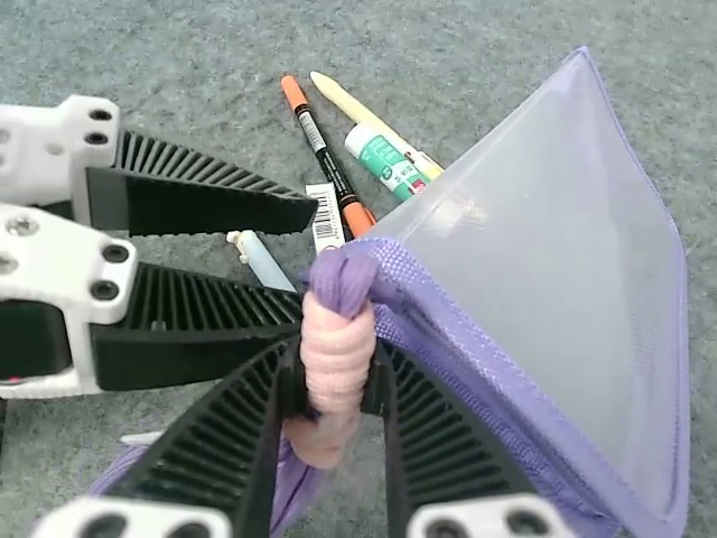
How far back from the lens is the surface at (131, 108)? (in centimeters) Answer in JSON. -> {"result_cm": 32.4}
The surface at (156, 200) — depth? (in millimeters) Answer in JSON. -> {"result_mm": 142}
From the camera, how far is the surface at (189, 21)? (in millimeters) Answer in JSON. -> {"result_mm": 359}
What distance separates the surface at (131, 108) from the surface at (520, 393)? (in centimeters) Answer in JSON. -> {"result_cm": 29.9}
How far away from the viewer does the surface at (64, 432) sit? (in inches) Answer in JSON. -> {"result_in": 9.3}
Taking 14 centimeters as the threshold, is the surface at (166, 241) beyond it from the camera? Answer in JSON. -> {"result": true}
